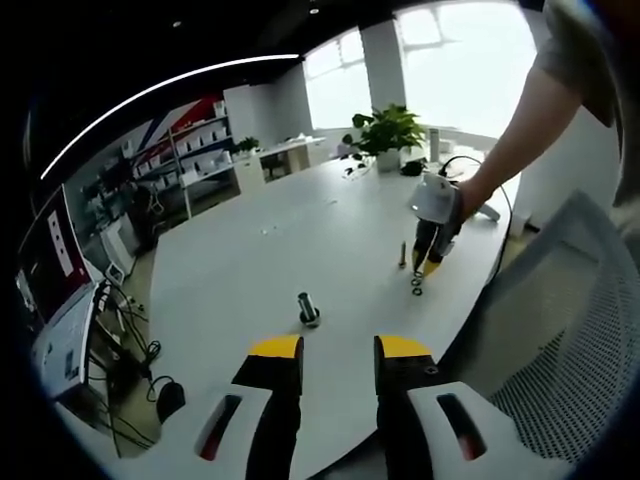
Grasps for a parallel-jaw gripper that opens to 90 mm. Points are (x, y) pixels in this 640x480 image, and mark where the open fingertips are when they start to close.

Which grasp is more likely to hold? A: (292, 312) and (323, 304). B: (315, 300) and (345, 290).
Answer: A

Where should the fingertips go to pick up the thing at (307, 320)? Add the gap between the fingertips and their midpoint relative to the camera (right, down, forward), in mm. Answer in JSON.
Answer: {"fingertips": [[289, 315], [325, 301]], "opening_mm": 63, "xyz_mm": [-45, 105, 333]}

